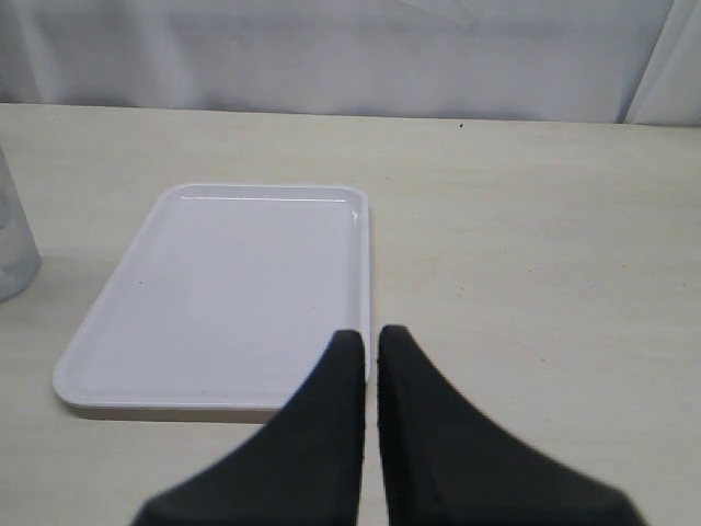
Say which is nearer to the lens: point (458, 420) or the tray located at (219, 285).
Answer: Point (458, 420)
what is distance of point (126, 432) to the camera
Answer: 32.1 cm
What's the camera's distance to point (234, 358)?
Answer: 36.8 cm
